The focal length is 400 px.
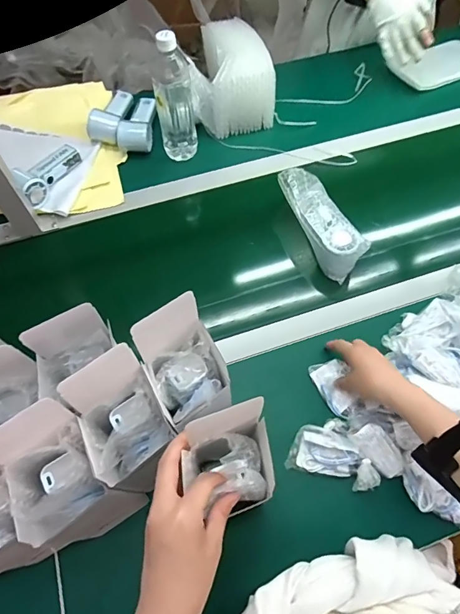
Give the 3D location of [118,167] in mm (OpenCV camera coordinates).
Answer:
(-219, -274, 791)

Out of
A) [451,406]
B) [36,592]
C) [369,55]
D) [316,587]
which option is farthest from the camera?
[369,55]

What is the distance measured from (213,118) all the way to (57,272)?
1.614 ft

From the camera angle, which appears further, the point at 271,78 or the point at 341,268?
the point at 271,78

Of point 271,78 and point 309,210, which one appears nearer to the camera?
point 309,210

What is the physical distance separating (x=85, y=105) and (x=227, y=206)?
0.376 meters

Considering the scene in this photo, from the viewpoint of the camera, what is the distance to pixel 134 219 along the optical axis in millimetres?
968

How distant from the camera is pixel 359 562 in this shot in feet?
1.193

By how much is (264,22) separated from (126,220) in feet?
4.161

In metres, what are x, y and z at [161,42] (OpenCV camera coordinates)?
(-0.108, -0.417, 0.635)

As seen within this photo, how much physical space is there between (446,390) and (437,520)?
0.521ft

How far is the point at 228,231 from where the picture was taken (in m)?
1.029

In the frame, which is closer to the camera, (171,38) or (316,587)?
(316,587)

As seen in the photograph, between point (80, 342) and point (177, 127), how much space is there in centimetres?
48.8

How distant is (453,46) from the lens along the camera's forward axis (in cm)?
89.4

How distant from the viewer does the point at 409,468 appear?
50.9cm

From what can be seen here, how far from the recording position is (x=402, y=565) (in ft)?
1.248

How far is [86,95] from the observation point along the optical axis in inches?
33.70

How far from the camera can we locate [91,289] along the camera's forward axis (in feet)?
3.255

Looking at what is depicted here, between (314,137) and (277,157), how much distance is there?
14.6cm

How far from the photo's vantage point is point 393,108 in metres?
0.907

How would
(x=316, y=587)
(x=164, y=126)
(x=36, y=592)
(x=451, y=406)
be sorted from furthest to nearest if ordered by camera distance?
(x=164, y=126) → (x=451, y=406) → (x=36, y=592) → (x=316, y=587)

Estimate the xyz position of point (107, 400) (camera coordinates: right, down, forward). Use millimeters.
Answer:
(-121, 92, 397)
